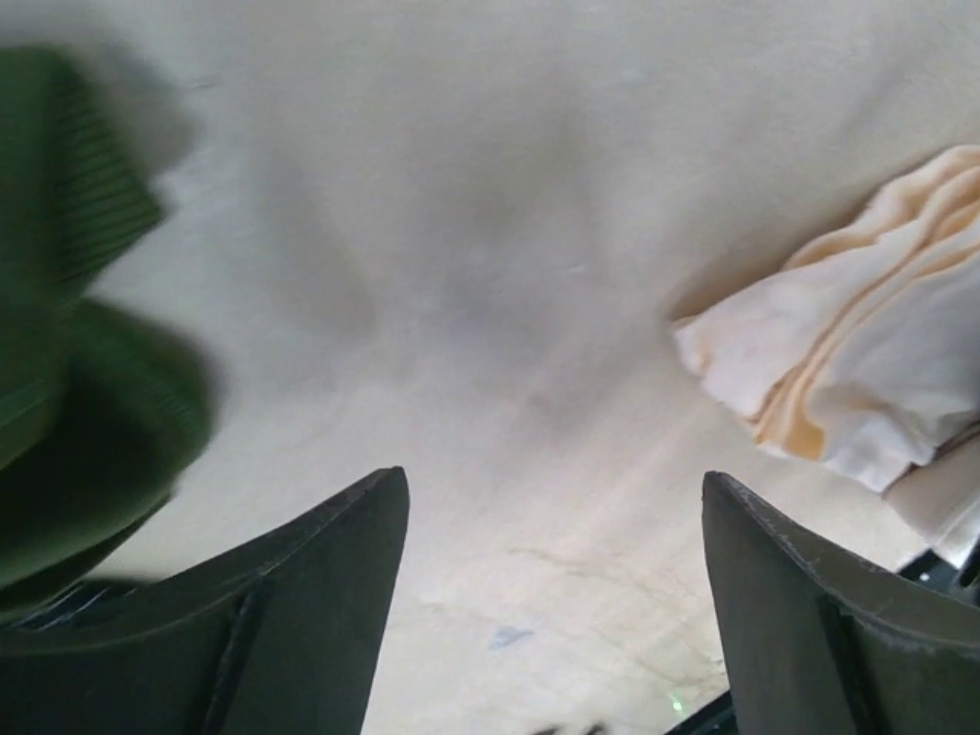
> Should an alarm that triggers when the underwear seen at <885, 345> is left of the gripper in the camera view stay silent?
yes
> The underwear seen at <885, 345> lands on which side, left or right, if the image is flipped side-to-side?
left
